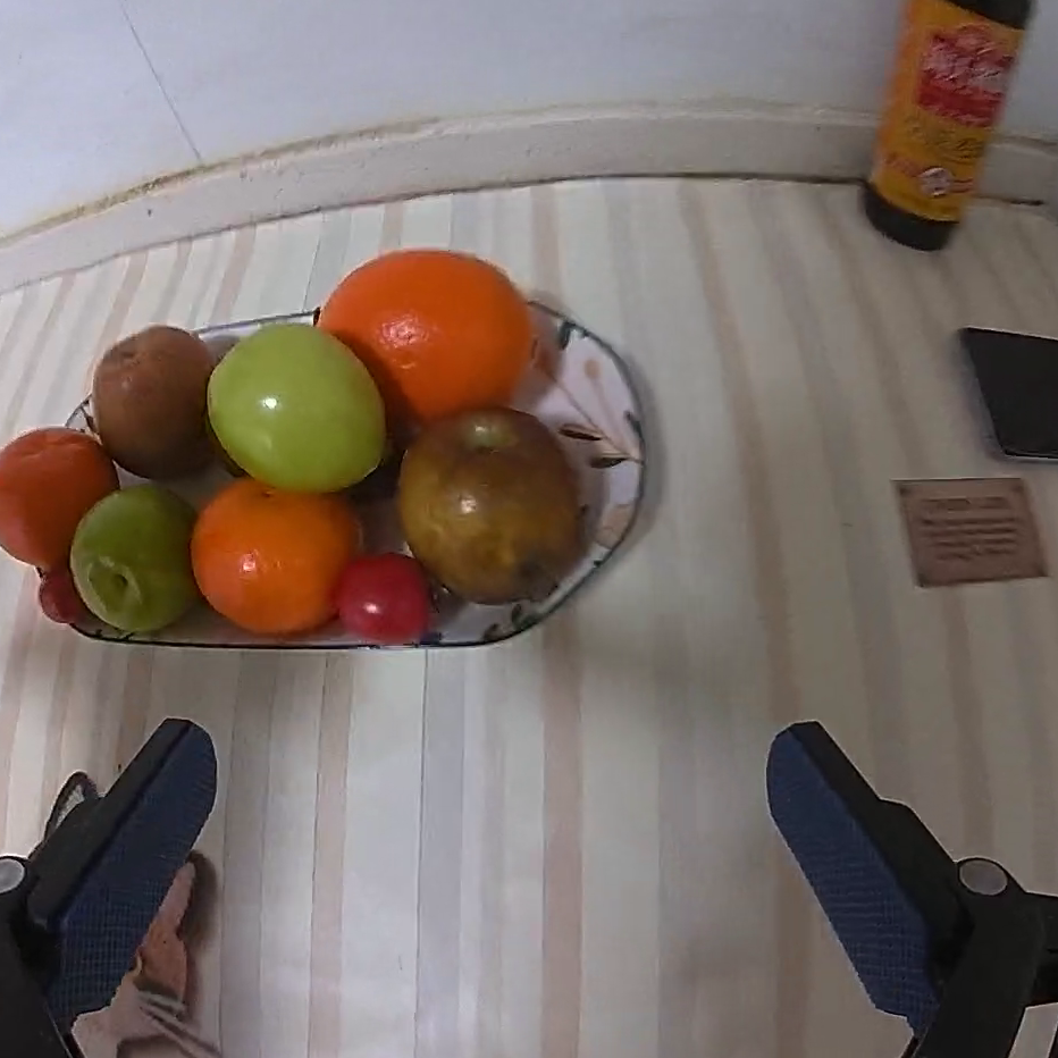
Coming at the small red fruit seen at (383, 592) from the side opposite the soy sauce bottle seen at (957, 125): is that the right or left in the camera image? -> left
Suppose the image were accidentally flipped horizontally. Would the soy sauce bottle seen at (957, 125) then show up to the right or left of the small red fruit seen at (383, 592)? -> left
